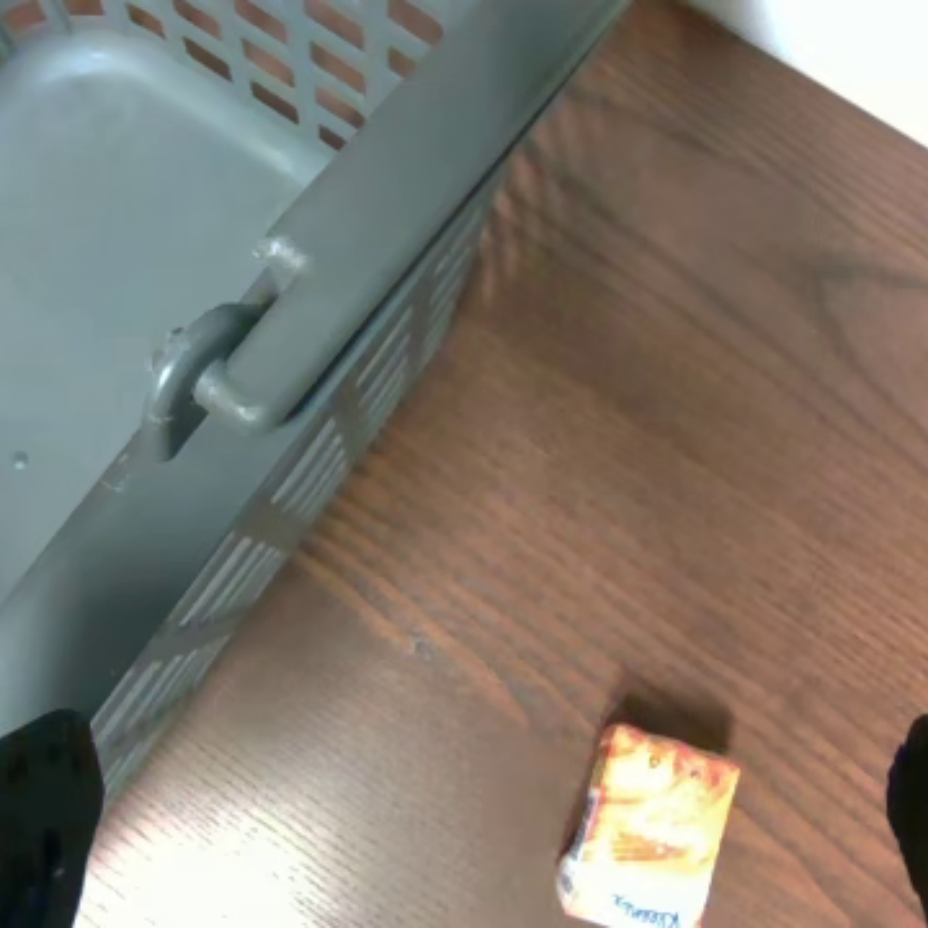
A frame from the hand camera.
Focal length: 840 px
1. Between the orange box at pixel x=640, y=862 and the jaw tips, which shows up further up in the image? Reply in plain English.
In the image, the jaw tips appear further up.
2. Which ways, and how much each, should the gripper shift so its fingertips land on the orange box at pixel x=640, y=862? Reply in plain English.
Your fingertips get to the orange box at pixel x=640, y=862 if you move the hand 5.8 cm to the right, 20.7 cm down and 15.1 cm forward.
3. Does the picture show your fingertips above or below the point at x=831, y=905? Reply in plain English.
In the picture, the fingertips are above the point at x=831, y=905.
